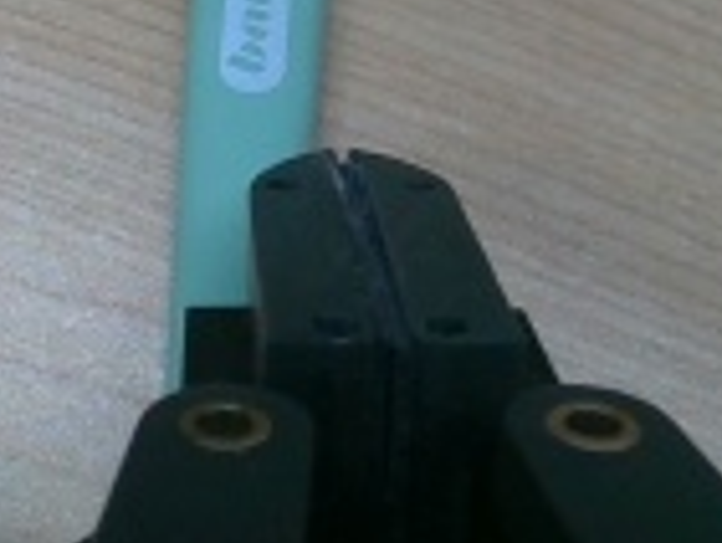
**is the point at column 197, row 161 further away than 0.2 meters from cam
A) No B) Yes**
A

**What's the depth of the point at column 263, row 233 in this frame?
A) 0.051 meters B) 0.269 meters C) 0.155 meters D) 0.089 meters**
D

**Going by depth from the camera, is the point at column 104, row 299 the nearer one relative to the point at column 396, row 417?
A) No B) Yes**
A

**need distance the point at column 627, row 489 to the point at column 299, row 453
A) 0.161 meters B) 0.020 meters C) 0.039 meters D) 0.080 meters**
B

